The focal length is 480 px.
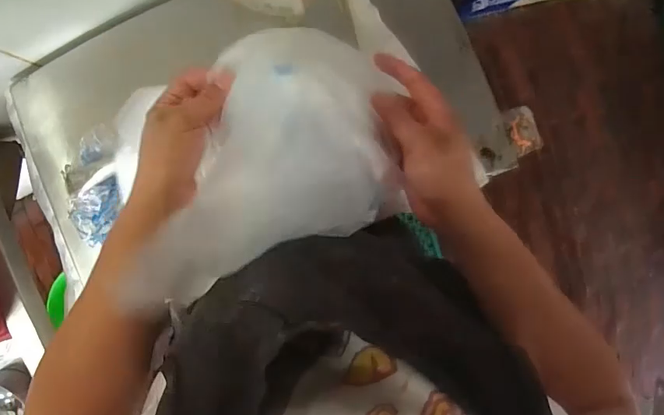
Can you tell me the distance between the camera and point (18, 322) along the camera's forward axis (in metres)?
0.636

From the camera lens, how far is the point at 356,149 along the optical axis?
33.1 centimetres

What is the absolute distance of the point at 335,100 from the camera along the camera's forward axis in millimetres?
318

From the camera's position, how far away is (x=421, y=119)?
0.405m

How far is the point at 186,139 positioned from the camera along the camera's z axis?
0.381 meters

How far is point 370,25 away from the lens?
0.651m
